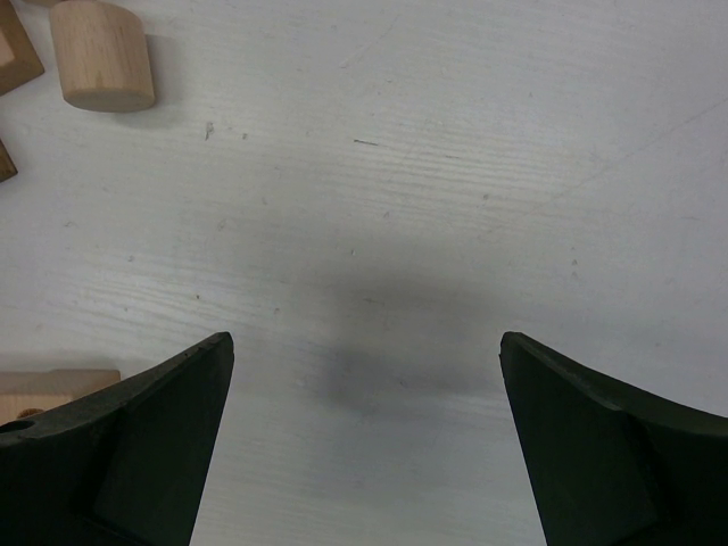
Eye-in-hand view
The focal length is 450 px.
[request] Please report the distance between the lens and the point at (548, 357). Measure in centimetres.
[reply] Looks like 11.5cm.
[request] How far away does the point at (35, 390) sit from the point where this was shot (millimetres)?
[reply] I'd say 164mm.
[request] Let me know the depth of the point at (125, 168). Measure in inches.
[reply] 7.0in from the camera.
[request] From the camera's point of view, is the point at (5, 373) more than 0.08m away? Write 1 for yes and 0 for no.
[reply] 1
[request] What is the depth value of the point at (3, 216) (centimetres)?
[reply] 18.3cm from the camera.
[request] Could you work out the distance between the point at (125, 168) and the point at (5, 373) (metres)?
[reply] ~0.103m
